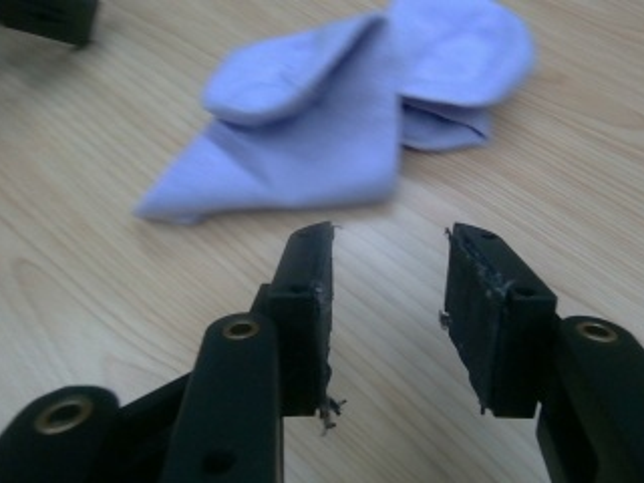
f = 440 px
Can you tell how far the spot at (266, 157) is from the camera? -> 7.1 in.
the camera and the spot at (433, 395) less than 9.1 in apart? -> Yes.
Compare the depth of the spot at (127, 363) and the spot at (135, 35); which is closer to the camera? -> The spot at (127, 363).
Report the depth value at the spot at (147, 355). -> 6.2 in.
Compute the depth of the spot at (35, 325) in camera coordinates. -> 6.5 in.
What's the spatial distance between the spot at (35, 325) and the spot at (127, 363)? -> 1.6 in.
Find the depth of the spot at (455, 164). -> 7.3 in.
